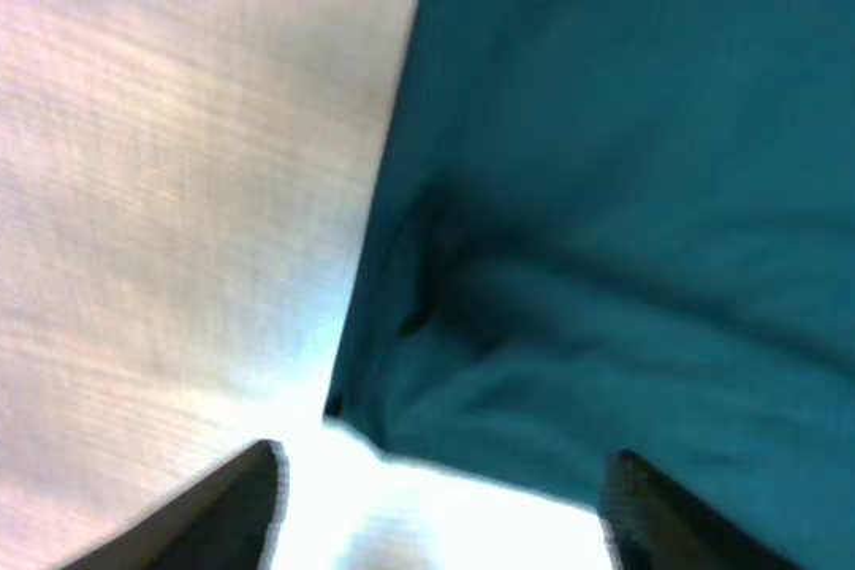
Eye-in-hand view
- how far left or right do the fingers have to go to be in line with the fabric at x=654, y=277
Use cm. Number only. Use signs: + is left.
= -8.7
- What's the depth of the fabric at x=654, y=277 in this frame, in cm? Number only.
= 21.4
